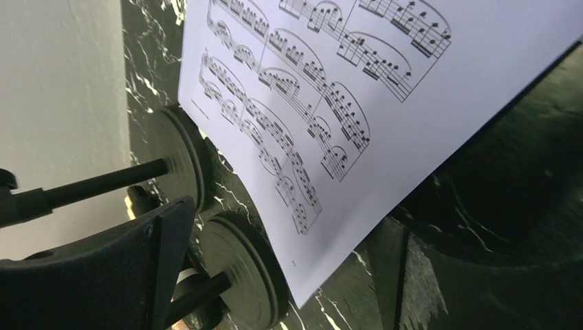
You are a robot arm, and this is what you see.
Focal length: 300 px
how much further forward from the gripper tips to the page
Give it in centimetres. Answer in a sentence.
The forward distance from the fingertips along the gripper's pointing direction to the page is 3.6 cm.

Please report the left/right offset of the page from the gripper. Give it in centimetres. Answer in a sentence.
The sideways correction needed to align the end effector with the page is 3.2 cm right.

